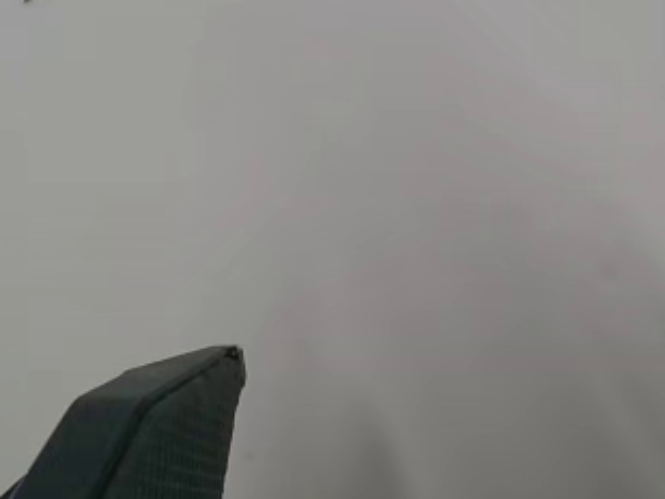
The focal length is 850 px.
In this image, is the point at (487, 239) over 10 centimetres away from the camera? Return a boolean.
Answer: true
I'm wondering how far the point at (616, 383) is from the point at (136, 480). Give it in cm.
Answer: approximately 9.7 centimetres
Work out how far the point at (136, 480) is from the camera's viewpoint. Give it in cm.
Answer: approximately 7.1 centimetres
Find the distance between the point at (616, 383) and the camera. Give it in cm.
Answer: approximately 14.3 centimetres
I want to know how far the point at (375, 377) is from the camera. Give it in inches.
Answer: approximately 5.9 inches
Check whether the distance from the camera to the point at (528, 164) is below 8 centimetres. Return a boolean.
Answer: false
